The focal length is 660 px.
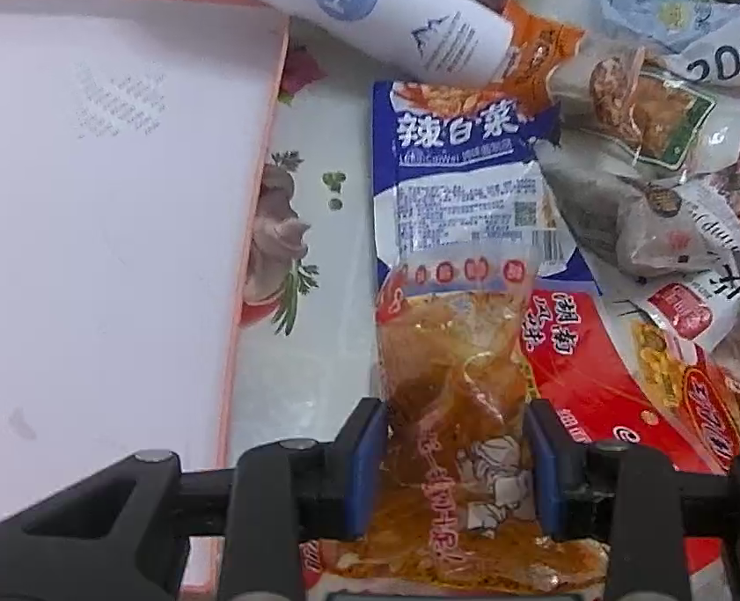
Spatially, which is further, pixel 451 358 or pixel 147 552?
pixel 451 358

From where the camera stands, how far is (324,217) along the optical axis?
13.09 inches

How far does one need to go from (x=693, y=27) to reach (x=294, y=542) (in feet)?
1.716

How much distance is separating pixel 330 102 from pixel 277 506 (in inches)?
12.92

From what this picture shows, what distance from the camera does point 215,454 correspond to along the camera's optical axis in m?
0.255

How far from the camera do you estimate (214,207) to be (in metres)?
0.322

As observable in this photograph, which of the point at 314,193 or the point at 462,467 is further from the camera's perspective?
the point at 314,193

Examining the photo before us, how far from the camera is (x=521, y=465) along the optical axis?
13.1cm

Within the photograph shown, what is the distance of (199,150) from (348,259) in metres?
0.103

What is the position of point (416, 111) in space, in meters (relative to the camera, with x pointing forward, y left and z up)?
(0.348, -0.024, 0.103)

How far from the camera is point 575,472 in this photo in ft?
0.341

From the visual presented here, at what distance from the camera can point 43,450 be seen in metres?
0.241

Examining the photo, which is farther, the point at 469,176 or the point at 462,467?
the point at 469,176

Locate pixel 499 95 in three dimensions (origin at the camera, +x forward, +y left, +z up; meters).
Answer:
(0.343, -0.069, 0.112)

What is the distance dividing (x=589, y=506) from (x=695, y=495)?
0.017 metres

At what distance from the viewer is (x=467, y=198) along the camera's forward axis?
0.321 m

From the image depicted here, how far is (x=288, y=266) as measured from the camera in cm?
31.3

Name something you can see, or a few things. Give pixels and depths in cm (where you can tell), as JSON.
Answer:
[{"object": "clear orange pouch", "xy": [448, 377]}, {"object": "blue pouch", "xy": [457, 167], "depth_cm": 33.1}]
